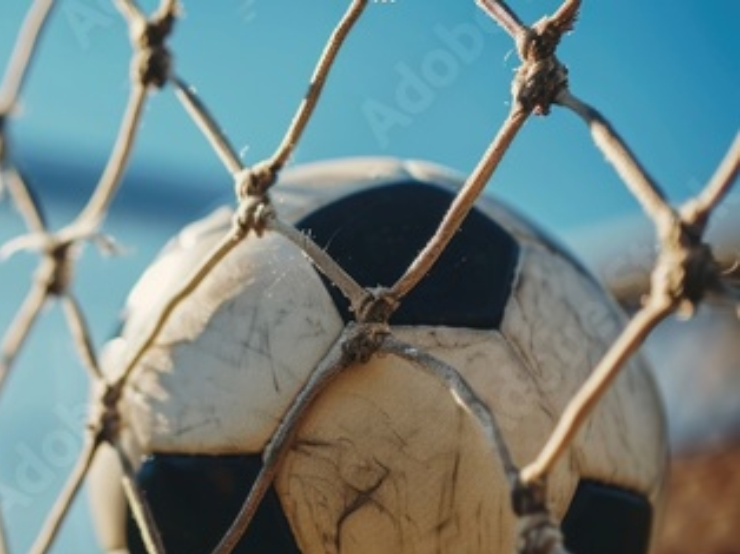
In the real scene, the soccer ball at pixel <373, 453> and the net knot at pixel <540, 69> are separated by 14.7 centimetres, point to point.
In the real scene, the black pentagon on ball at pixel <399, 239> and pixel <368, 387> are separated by 6.2 centimetres, point to point.
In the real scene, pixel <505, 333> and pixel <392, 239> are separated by 5.3 centimetres, point to point.
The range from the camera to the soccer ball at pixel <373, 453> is 80.1 centimetres.
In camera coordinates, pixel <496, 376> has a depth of 81.0 centimetres.
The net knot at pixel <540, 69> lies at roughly 74.5 centimetres from the camera.
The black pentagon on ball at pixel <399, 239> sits 83.1 centimetres from the camera.
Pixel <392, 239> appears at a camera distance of 83.2 centimetres.
